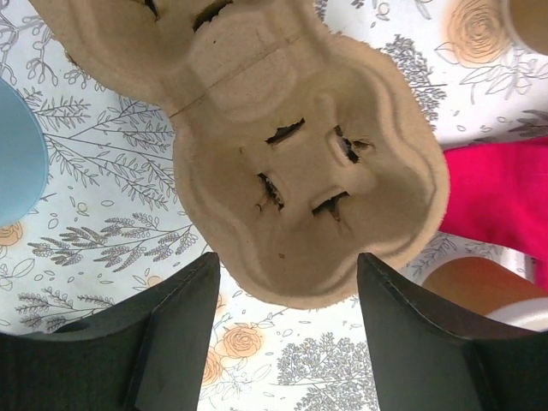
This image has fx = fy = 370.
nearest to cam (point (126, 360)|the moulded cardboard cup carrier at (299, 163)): Point (126, 360)
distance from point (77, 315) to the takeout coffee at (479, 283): 26 cm
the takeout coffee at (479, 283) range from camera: 19 cm
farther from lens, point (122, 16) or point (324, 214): Point (324, 214)
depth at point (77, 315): 26 cm
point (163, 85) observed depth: 15 cm
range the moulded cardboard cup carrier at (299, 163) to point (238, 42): 7 cm
